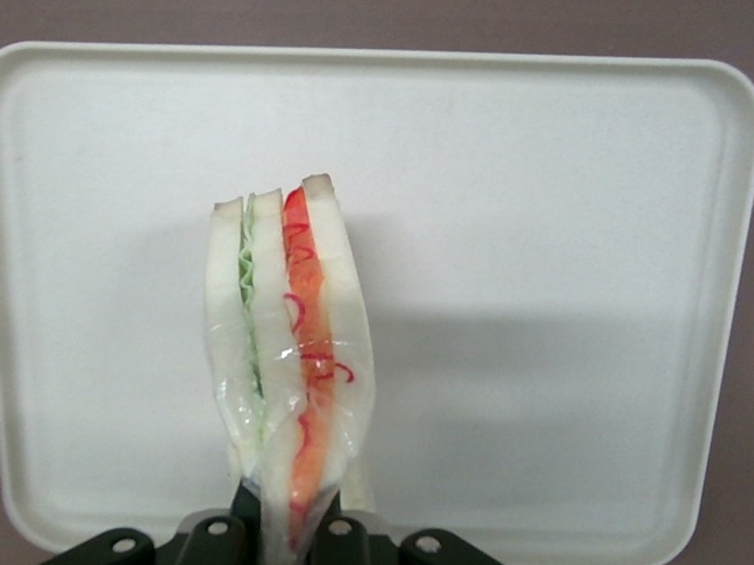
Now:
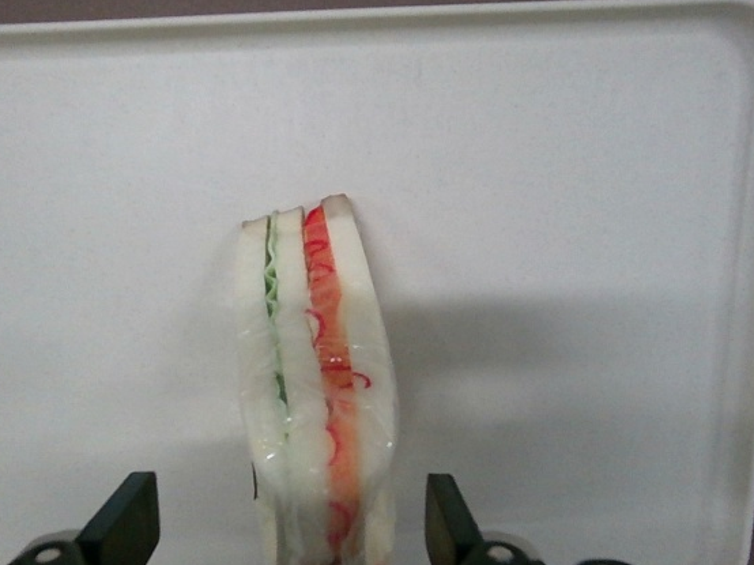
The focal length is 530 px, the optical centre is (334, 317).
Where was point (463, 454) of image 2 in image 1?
[464, 425]
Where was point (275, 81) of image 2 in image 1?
[330, 103]
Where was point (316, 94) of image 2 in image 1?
[364, 117]
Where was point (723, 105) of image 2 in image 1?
[698, 149]
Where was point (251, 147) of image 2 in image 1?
[306, 157]
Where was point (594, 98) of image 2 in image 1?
[593, 136]
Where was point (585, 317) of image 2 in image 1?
[574, 317]
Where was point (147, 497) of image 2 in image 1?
on the gripper
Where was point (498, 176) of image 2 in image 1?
[510, 194]
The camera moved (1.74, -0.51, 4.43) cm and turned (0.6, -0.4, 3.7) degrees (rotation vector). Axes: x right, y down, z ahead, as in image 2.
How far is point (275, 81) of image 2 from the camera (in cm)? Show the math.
Same point in image 1: (330, 103)
Lens distortion: small
Corrected for the turn = (330, 103) rotated by (-0.6, 0.4, -3.7) degrees = (320, 110)
Disparity in x = 320 − 275 = 45 px
Pixels from centre = 320 − 334 = -14 px
Depth = (focal length × move right − pixels from centre × move ahead) / disparity = (530 × 1.74 − (-14) × 4.43) / 45 = (922.2 − (-62.02)) / 45 = 984.22 / 45 = 21.9 cm
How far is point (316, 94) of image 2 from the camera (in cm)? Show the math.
Same point in image 1: (364, 117)
Lens distortion: small
Corrected for the turn = (364, 117) rotated by (-0.6, 0.4, -3.7) degrees = (355, 122)
Disparity in x = 355 − 316 = 39 px
Pixels from centre = 355 − 334 = 21 px
Depth = (focal length × move right − pixels from centre × move ahead) / disparity = (530 × 1.74 − 21 × 4.43) / 39 = (922.2 − 93.03) / 39 = 829.17 / 39 = 21.3 cm
